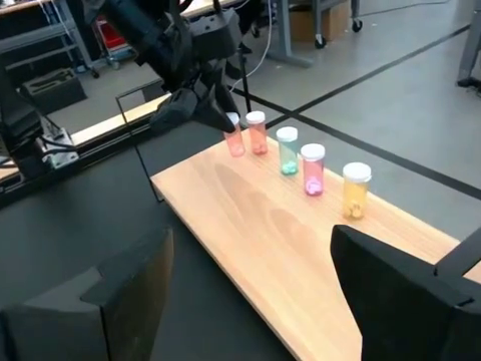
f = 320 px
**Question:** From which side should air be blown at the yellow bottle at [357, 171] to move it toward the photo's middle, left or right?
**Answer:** Right

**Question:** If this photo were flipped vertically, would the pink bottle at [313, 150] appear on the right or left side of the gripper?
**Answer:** Right

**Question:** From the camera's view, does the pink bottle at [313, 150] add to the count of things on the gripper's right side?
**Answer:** Yes

